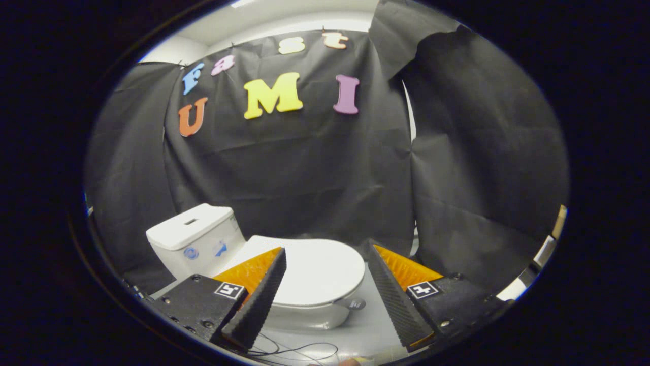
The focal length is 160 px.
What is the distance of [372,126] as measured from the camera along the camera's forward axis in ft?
2.934

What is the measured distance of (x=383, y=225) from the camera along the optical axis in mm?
1000

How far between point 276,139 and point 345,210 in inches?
26.72

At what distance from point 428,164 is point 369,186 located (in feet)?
1.341

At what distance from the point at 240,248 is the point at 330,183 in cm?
66.5

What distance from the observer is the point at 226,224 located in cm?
52.3

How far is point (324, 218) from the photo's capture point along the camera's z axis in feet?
3.498

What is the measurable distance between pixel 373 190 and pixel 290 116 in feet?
2.397

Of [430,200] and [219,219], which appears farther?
[430,200]

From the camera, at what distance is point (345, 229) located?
3.519ft

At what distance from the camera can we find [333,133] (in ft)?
3.058

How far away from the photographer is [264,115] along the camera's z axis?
0.888m

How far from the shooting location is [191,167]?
961 mm

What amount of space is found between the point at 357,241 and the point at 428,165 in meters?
0.740

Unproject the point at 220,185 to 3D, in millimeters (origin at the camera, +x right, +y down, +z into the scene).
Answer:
(-812, 8, 1016)

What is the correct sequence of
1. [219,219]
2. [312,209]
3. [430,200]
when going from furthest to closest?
[312,209], [430,200], [219,219]

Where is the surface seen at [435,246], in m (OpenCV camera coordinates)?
(0.518, 0.343, 0.616)

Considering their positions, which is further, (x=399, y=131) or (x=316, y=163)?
(x=316, y=163)

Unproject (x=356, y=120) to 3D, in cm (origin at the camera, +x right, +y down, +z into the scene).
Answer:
(16.4, -44.5, 91.3)

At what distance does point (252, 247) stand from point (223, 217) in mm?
172

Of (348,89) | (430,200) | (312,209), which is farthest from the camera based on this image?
(312,209)

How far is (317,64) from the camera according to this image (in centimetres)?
78.3
